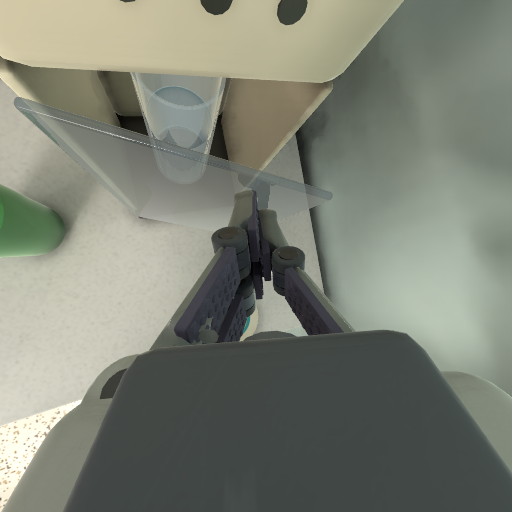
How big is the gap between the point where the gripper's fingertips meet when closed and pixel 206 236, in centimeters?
22.9

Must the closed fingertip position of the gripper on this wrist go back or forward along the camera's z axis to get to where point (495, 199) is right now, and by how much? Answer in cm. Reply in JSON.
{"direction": "forward", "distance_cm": 4.5}

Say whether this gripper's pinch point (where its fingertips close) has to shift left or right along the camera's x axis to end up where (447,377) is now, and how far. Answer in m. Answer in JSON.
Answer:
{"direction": "right", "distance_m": 0.033}

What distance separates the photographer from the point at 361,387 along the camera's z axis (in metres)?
0.019

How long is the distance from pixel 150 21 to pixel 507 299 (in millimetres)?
288

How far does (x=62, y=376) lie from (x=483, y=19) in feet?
1.815

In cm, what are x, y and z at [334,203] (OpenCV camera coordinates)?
(12.7, -8.5, 35.5)

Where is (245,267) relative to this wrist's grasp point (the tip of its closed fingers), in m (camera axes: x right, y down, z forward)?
(-0.006, 0.018, -0.038)

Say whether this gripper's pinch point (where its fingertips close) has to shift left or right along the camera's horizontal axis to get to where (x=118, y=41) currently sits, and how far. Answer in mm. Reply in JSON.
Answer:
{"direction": "left", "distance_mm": 46}

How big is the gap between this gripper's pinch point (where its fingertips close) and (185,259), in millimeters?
232

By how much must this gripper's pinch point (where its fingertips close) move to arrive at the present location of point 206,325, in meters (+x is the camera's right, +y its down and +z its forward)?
(-0.016, 0.033, -0.067)

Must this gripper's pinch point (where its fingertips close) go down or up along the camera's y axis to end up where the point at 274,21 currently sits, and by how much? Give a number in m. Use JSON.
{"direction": "up", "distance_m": 0.067}

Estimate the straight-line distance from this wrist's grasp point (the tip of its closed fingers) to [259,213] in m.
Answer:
0.013

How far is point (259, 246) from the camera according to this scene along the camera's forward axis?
102mm

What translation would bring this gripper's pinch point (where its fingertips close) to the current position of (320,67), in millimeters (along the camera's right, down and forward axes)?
(28, -73, -33)

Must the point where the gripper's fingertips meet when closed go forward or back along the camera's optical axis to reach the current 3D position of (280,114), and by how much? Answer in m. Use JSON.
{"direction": "forward", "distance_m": 0.041}

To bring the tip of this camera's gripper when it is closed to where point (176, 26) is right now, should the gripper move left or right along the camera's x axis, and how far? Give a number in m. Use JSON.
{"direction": "left", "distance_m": 0.027}

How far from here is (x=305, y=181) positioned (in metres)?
0.418

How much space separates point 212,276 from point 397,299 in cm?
29.0

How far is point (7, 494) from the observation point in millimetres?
957
